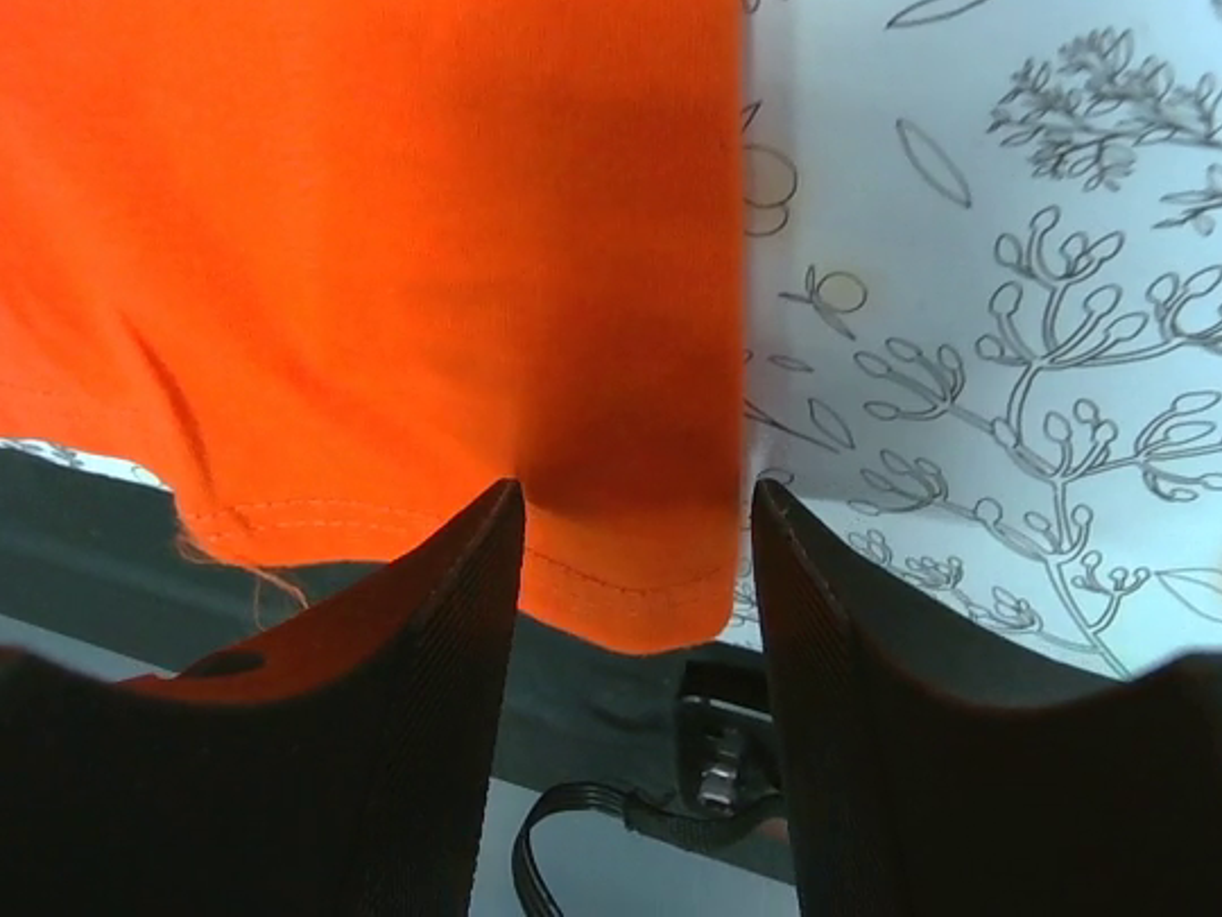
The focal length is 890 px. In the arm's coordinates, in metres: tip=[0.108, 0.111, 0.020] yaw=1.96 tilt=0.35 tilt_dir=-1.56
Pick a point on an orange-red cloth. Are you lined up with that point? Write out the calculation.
Orange-red cloth: pixel (333, 198)
Going straight down, the gripper lands at: (645, 475)
Error right in the picture ≈ -0.051 m
Error up in the picture ≈ 0.045 m
Picture right, in the arm's axes = (cos(yaw), sin(yaw)) = (cos(1.96), sin(1.96)) = (-0.379, 0.925)
Picture up, in the arm's axes = (-sin(yaw), cos(yaw)) = (-0.925, -0.379)
Move = error right × picture right + error up × picture up = -0.051 × (-0.379, 0.925) + 0.045 × (-0.925, -0.379) = (-0.022, -0.064) m
Target = tip + move = (0.108, 0.111) + (-0.022, -0.064) = (0.086, 0.047) m
Length of the move = √((-0.022)² + (-0.064)²) = 0.068 m
Lined up (within 0.02 m)? 0.068 ≥ 0.02, so no
